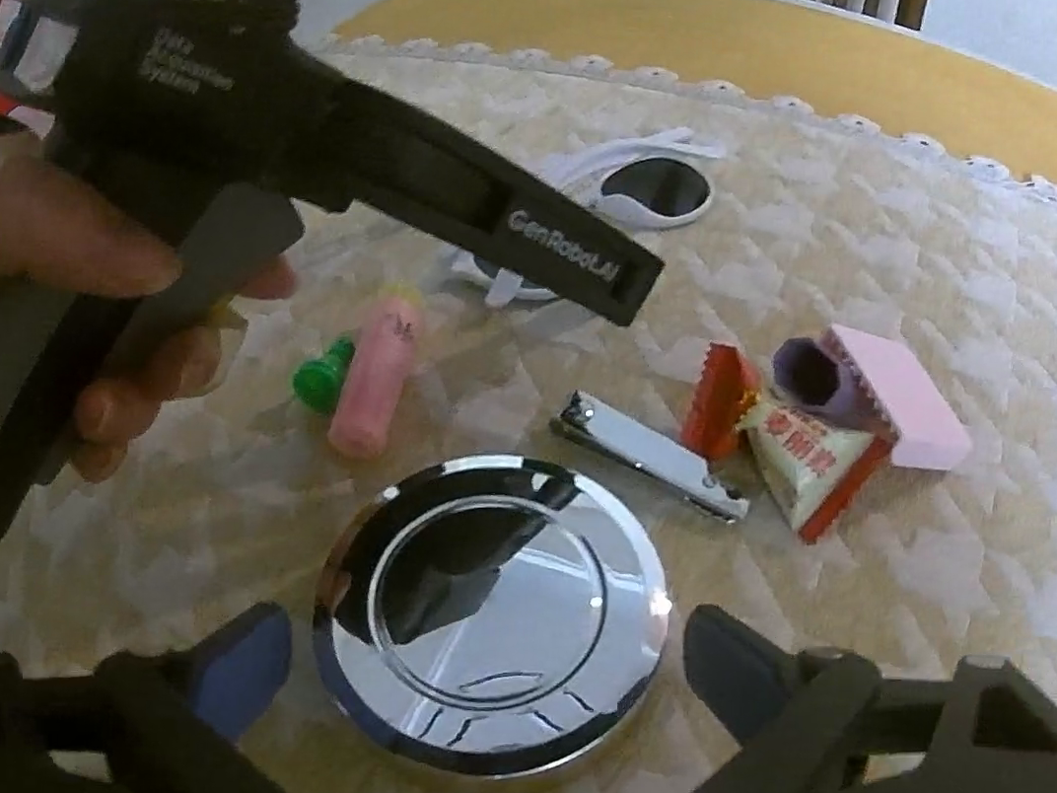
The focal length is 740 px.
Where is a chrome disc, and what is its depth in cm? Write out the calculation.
Position in the image: (493, 619)
Edges: (328, 556), (654, 674)
Span in pixels = sqrt((654 - 328)**2 + (674 - 556)**2) = 347 px
Physical span ~ 7.4 cm
Depth = focal length * physical span / span in pixels = 740 * 7.4 / 347 = 15.8 cm
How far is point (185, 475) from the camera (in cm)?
20.8
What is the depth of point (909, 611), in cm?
16.4
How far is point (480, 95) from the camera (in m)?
0.336
